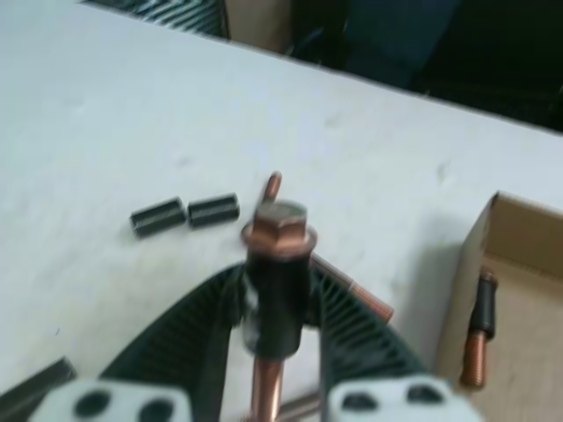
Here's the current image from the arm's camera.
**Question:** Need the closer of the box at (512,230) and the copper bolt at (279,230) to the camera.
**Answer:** the copper bolt

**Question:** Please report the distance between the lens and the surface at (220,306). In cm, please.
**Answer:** around 10.7 cm

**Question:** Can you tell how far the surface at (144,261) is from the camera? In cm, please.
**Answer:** around 25.4 cm

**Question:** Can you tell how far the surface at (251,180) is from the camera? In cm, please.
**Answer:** around 31.4 cm

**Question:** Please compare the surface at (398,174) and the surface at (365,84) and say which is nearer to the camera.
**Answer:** the surface at (398,174)

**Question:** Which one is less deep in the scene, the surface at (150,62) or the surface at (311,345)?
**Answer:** the surface at (311,345)

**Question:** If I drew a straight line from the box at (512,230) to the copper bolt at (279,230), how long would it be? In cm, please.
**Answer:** around 21.2 cm

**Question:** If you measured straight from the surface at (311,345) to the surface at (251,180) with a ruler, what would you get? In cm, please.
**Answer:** around 14.2 cm

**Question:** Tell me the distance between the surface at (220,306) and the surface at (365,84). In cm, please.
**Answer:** around 38.0 cm

